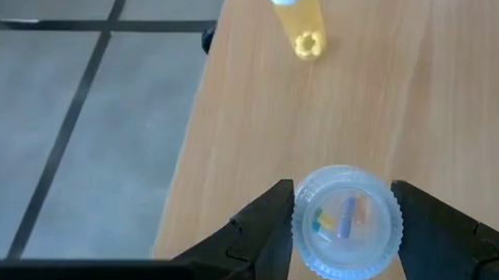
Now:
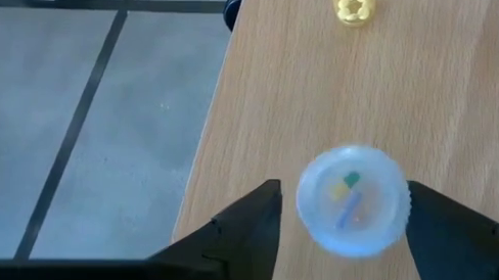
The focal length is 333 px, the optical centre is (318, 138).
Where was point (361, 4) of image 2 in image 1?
[314, 42]
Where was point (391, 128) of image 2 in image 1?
[340, 149]
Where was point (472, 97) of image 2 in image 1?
[408, 120]
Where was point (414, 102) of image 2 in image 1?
[360, 126]
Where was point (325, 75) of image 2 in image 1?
[285, 103]
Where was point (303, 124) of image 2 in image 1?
[266, 147]
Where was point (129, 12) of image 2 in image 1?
[112, 33]
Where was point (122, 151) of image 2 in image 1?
[107, 171]
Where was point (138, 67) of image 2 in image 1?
[122, 87]
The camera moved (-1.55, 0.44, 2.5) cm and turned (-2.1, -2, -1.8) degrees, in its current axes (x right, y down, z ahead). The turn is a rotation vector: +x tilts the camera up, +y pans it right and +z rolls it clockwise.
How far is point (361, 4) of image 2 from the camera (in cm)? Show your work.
Same point in image 1: (314, 42)
Lens distortion: small
Without the rotation = (314, 42) rotated by (2.1, 2, 1.8) degrees = (329, 29)
Parallax in x = 329 − 361 = -32 px
Pixels from centre = 329 − 318 = 11 px
Depth = (focal length × move right − pixels from centre × move ahead) / parallax = (333 × (-1.55) − 11 × 2.5) / (-32) = (-516.15 − 27.5) / (-32) = -543.65 / (-32) = 17.0 cm
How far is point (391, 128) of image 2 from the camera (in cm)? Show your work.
Same point in image 1: (340, 149)
Lens distortion: small
Without the rotation = (340, 149) rotated by (2.1, 2, 1.8) degrees = (352, 138)
Parallax in x = 352 − 391 = -39 px
Pixels from centre = 352 − 318 = 34 px
Depth = (focal length × move right − pixels from centre × move ahead) / parallax = (333 × (-1.55) − 34 × 2.5) / (-39) = (-516.15 − 85) / (-39) = -601.15 / (-39) = 15.4 cm
